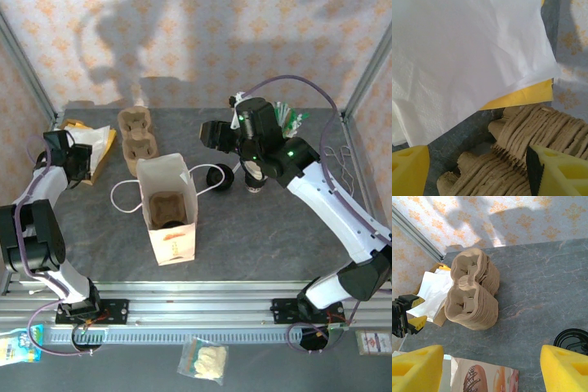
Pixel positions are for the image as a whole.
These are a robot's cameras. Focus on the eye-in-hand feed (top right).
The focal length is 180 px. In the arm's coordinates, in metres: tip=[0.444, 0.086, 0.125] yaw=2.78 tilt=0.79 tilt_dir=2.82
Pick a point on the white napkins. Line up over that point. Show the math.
White napkins: at (446, 49)
Going straight down, the gripper lands at: (437, 126)
Offset right in the picture ≈ 0.023 m
Offset up in the picture ≈ 0.046 m
Picture right, in the arm's axes = (cos(yaw), sin(yaw)) = (cos(2.78), sin(2.78)) = (-0.935, 0.354)
Picture up, in the arm's axes = (-sin(yaw), cos(yaw)) = (-0.354, -0.935)
Move = offset right × picture right + offset up × picture up = 0.023 × (-0.935, 0.354) + 0.046 × (-0.354, -0.935) = (-0.038, -0.035) m
Goal = tip + move = (0.444, 0.086) + (-0.038, -0.035) = (0.406, 0.051) m
Length of the move = √((-0.038)² + (-0.035)²) = 0.052 m
Lined up already (within 0.02 m)? 0.052 ≥ 0.02, so no
